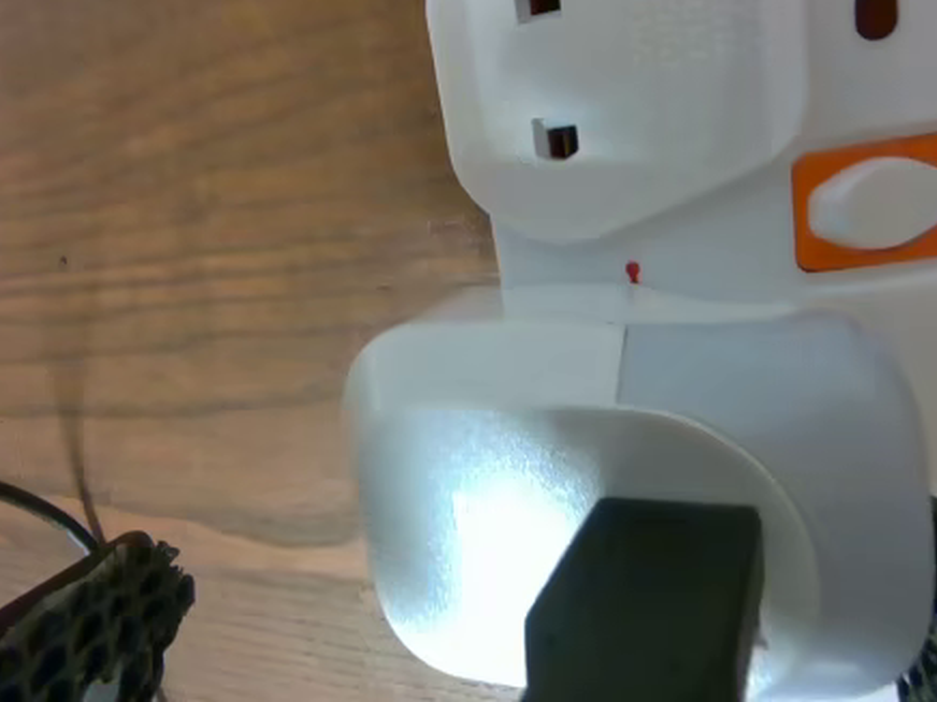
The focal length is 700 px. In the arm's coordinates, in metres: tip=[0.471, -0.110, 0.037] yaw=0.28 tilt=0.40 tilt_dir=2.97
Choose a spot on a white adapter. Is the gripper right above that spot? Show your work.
White adapter: at (714, 82)
Spot straight below the gripper: (488, 567)
Offset right in the image ≈ 0.023 m
Offset up in the image ≈ 0.063 m
Image right, in the arm's axes = (cos(yaw), sin(yaw)) = (cos(0.28), sin(0.28)) = (0.961, 0.276)
Image up, in the arm's axes = (-sin(yaw), cos(yaw)) = (-0.276, 0.961)
Move = offset right * image right + offset up * image up = 0.023 * (0.961, 0.276) + 0.063 * (-0.276, 0.961) = (0.005, 0.067) m
Target = tip + move = (0.471, -0.110) + (0.005, 0.067) = (0.476, -0.043) m
Length of the move = sqrt(0.005^2 + 0.067^2) = 0.067 m
Lined up (within 0.02 m)? 0.067 >= 0.02, so no
